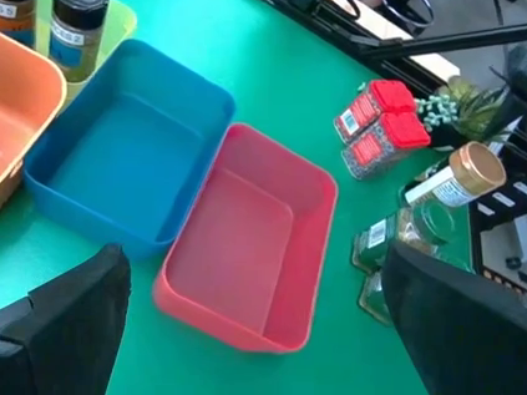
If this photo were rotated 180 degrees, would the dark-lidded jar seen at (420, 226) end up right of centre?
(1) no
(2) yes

1

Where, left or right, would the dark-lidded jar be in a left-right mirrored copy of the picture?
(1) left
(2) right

1

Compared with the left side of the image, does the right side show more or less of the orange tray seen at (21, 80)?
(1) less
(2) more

1

